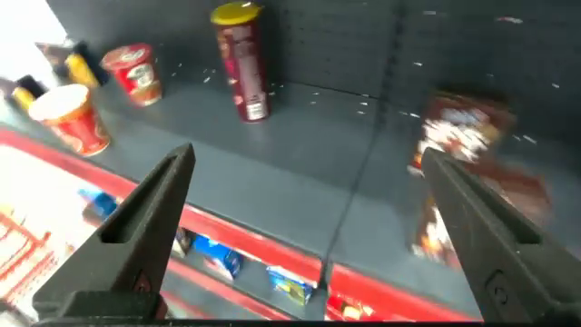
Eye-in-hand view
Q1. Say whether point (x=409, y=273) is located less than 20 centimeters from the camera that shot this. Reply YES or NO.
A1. NO.

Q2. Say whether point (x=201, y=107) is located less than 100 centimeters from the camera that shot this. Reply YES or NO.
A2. YES.

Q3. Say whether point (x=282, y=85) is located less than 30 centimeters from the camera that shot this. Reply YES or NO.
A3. NO.

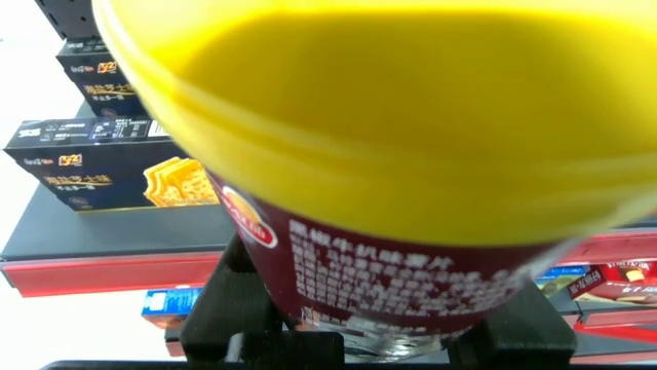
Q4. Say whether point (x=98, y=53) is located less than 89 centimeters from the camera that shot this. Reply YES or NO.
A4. YES.

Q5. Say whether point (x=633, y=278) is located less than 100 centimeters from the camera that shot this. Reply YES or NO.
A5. YES.

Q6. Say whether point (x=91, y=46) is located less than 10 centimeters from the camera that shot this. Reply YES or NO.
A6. NO.

